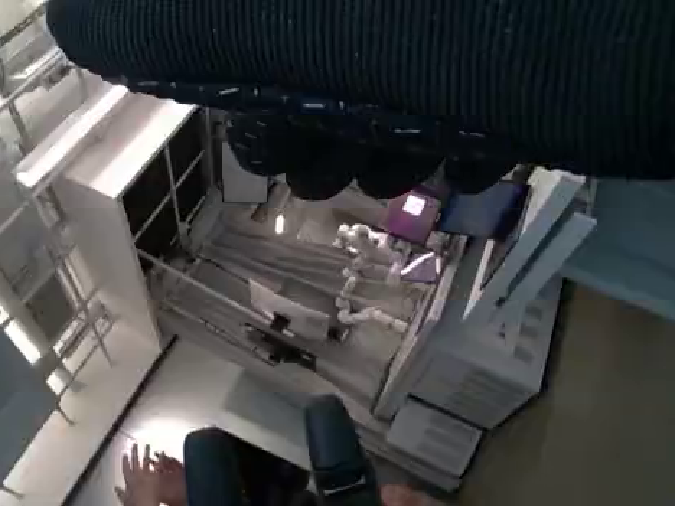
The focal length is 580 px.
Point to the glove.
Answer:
[465, 39]

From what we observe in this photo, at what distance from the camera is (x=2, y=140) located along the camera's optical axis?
8.159 feet

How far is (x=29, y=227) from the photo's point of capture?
2.971 m

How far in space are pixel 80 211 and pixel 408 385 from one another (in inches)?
85.73

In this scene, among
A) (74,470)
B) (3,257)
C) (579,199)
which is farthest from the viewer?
(74,470)

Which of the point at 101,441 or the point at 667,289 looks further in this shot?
the point at 101,441

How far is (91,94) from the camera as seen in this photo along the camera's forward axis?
2871mm

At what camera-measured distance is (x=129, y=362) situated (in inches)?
168.81

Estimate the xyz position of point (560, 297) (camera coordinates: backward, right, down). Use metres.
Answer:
(-3.484, 1.320, 0.265)

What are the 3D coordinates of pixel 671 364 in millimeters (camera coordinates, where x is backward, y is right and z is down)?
(-1986, 1124, 374)

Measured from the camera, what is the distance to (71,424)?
400.2 cm

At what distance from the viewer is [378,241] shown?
3.713 metres

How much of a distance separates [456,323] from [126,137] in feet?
6.717

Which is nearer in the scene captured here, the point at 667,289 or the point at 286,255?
the point at 667,289

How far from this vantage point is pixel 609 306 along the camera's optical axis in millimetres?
2728

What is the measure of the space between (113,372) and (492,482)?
2736 millimetres

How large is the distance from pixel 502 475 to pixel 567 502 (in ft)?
2.879

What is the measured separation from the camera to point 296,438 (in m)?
4.131
